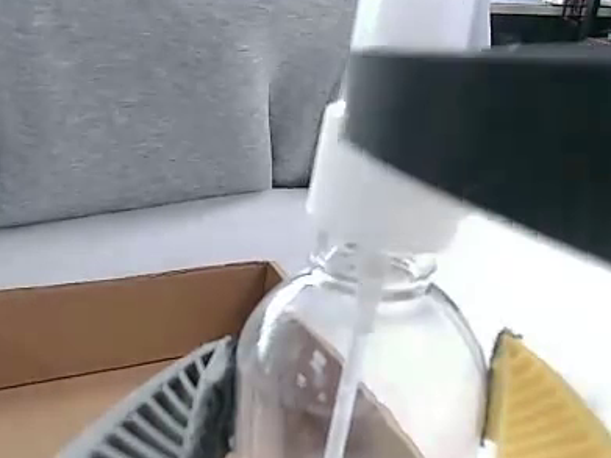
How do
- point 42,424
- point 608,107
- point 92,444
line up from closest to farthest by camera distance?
point 608,107
point 92,444
point 42,424

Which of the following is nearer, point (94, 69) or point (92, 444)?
point (92, 444)

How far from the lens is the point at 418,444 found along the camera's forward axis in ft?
0.353

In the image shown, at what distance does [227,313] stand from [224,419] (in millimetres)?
286

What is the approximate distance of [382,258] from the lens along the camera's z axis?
0.342 ft

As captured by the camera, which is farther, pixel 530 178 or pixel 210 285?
pixel 210 285

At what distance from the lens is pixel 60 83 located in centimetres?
43.2

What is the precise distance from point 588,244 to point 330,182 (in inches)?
1.75

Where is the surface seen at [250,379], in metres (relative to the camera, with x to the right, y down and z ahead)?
(-0.009, 0.024, 0.115)

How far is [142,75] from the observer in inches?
18.22

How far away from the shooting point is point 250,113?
0.502 metres

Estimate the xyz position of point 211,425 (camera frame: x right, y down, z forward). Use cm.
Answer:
(-1.4, 2.9, 10.6)

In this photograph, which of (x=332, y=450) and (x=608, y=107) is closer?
(x=608, y=107)

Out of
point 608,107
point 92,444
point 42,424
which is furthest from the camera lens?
point 42,424

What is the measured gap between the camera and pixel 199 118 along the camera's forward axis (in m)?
0.500

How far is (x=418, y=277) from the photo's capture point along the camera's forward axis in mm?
108

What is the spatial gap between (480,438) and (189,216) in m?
0.432

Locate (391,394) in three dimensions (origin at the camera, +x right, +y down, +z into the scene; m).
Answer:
(0.013, 0.025, 0.106)

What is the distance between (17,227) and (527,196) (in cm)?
48.6

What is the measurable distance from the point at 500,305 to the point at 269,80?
0.711ft

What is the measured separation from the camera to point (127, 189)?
525mm

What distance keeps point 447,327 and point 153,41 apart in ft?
1.256

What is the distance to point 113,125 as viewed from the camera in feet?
1.574
